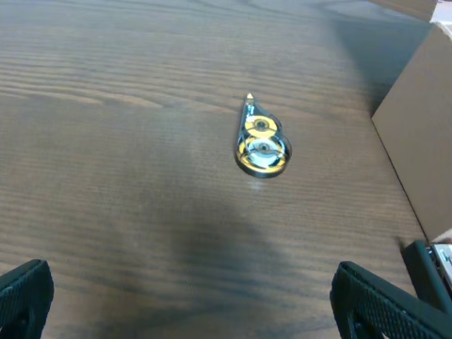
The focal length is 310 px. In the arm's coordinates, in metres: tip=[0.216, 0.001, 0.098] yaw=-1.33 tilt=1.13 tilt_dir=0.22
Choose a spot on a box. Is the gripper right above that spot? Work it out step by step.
Box: pixel (430, 117)
Where the gripper would land: below the image
Error right in the image ≈ 0.180 m
Error up in the image ≈ 0.138 m
Image right, in the arm's axes = (cos(yaw), sin(yaw)) = (cos(-1.33), sin(-1.33)) = (0.238, -0.971)
Image up, in the arm's axes = (-sin(yaw), cos(yaw)) = (0.971, 0.238)
Move = error right * image right + error up * image up = 0.180 * (0.238, -0.971) + 0.138 * (0.971, 0.238) = (0.177, -0.142) m
New position = tip + move = (0.216, 0.001) + (0.177, -0.142) = (0.393, -0.141) m
Distance to move = sqrt(0.177^2 + (-0.142)^2) = 0.227 m
Lined up (within 0.02 m)? 0.227 >= 0.02, so no
